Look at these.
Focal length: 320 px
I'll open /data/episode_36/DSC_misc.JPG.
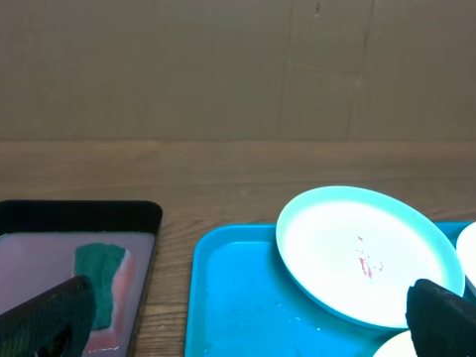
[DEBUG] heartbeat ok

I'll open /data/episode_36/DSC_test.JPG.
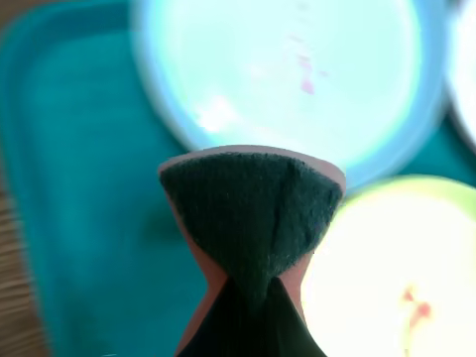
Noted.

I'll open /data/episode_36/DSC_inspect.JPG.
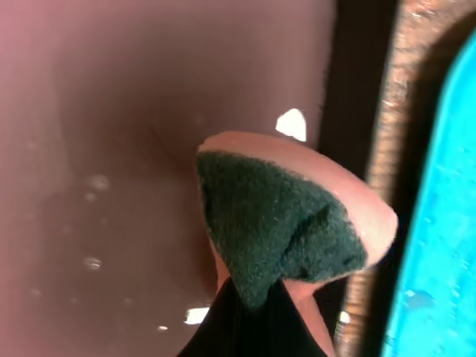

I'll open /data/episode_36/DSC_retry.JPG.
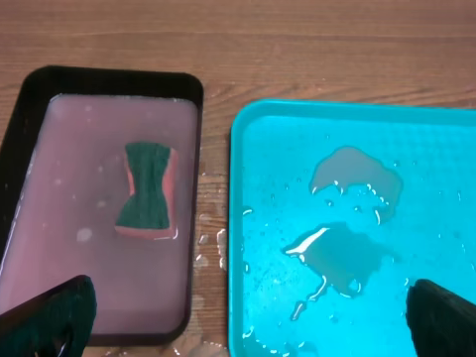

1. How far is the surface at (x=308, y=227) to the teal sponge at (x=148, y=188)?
165 mm
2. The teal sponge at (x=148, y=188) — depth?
309 mm
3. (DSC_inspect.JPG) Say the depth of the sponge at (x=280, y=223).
81 mm
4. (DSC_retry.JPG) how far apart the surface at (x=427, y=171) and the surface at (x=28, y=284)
431 mm
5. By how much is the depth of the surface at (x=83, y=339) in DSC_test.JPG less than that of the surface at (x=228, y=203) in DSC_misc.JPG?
251 mm
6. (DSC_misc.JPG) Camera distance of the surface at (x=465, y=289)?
297 mm
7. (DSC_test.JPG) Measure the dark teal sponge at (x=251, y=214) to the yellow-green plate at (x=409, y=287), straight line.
169 mm
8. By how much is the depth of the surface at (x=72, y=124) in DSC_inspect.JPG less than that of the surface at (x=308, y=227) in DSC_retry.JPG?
205 mm
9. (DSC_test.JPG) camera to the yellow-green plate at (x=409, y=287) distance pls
202 mm
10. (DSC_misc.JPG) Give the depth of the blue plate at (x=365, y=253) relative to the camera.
334 mm
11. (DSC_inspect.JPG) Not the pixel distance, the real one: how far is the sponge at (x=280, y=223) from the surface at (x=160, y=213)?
68 mm
